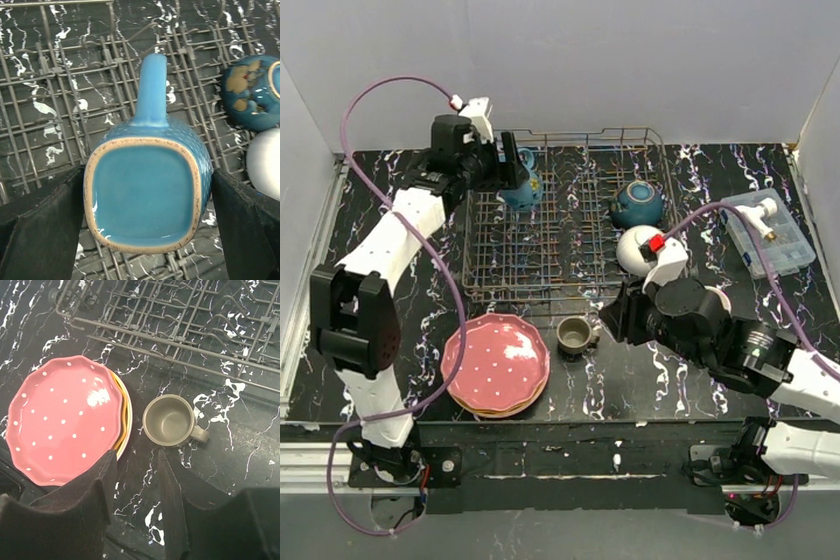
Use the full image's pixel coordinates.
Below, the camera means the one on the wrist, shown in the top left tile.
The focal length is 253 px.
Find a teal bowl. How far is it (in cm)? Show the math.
Pixel: (260, 91)
Edge pixels: (241, 125), (275, 57)
Span in pixels = √((275 − 241)² + (125 − 57)²) = 76 px
Actual span ≈ 10.9 cm
Depth = focal length × actual span ÷ span in pixels = 253 × 10.9 ÷ 76 = 36.3 cm
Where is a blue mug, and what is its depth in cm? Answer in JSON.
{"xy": [147, 192], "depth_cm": 10.5}
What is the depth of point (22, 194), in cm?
29.5
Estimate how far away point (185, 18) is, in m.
0.408
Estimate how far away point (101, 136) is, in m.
0.336
